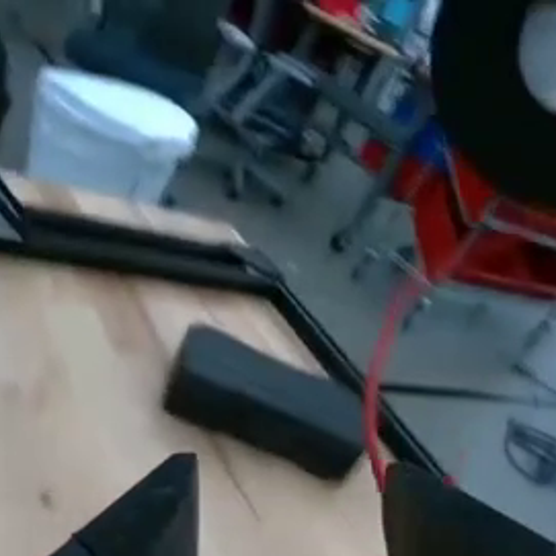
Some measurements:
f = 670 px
**Question:** Can you estimate how long the black block at (236, 390) is?
**Answer:** 15.1 cm or so.

**Question:** depth of the black block at (236, 390)
**Answer:** Roughly 48.0 cm.

